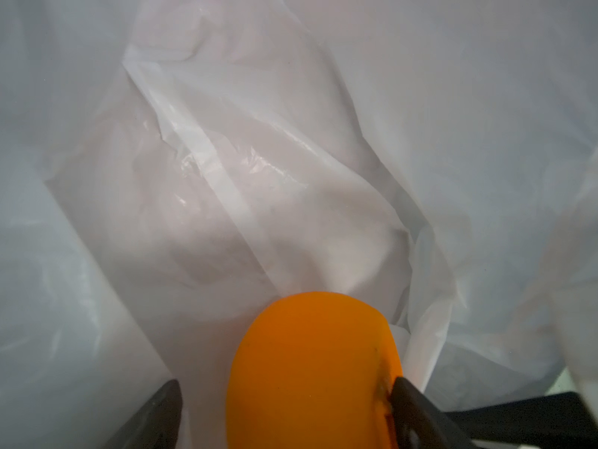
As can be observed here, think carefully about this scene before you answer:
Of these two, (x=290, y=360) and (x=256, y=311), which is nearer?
(x=290, y=360)

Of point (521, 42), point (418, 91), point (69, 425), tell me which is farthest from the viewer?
point (521, 42)

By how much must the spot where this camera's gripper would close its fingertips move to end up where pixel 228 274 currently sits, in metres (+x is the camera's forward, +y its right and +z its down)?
(0.027, -0.027, -0.036)

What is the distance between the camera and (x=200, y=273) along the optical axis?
0.364ft

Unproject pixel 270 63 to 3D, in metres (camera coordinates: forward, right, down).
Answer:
(0.144, -0.017, -0.082)

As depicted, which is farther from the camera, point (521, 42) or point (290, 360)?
point (521, 42)

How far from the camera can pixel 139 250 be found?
10.2 cm

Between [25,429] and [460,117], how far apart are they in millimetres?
309

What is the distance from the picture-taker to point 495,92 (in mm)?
251

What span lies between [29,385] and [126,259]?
5.1 cm

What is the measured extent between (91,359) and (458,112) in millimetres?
282

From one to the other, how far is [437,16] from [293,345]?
10.49 inches

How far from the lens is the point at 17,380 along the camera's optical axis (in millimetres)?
78

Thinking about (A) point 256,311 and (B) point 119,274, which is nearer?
(B) point 119,274

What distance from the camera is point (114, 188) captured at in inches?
3.96

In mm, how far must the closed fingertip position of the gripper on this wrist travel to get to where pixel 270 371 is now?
8

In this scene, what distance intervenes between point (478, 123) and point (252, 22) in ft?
0.657

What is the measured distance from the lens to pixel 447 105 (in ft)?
0.718

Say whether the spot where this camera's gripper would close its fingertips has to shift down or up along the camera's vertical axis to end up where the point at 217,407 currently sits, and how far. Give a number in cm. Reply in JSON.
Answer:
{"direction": "down", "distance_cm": 1.8}

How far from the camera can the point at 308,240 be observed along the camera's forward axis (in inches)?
5.39

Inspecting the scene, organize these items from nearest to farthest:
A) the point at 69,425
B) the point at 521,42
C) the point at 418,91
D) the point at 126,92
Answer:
the point at 69,425, the point at 126,92, the point at 418,91, the point at 521,42

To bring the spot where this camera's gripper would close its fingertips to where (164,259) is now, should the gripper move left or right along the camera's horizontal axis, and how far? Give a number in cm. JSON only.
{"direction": "left", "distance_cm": 5.2}

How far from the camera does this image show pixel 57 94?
9.8 centimetres

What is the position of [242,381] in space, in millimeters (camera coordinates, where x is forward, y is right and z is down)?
(90, -22, 56)

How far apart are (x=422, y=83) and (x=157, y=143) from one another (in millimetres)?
196

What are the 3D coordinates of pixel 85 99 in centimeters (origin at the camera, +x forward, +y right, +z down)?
(10.2, -8.8, -4.7)

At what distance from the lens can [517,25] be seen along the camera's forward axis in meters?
0.283
